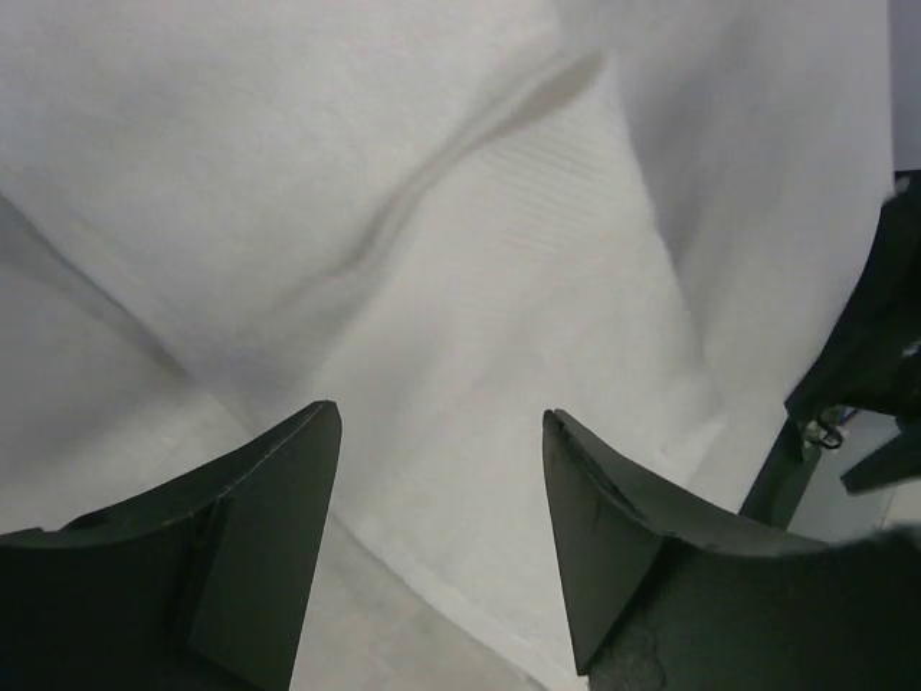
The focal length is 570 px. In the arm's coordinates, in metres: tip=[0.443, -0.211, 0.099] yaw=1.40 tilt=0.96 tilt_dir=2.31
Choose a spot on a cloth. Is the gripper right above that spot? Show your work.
Cloth: pixel (452, 222)
Spot straight below the gripper: (319, 372)
Gap right in the image ≈ 0.060 m
Gap up in the image ≈ 0.054 m
Image right, in the arm's axes = (cos(yaw), sin(yaw)) = (cos(1.40), sin(1.40)) = (0.170, 0.985)
Image up, in the arm's axes = (-sin(yaw), cos(yaw)) = (-0.985, 0.170)
Move = gap right × image right + gap up × image up = 0.060 × (0.170, 0.985) + 0.054 × (-0.985, 0.170) = (-0.043, 0.068) m
Target = tip + move = (0.443, -0.211) + (-0.043, 0.068) = (0.400, -0.143) m
Length of the move = √((-0.043)² + 0.068²) = 0.080 m
Lined up (within 0.02 m)? 0.080 ≥ 0.02, so no
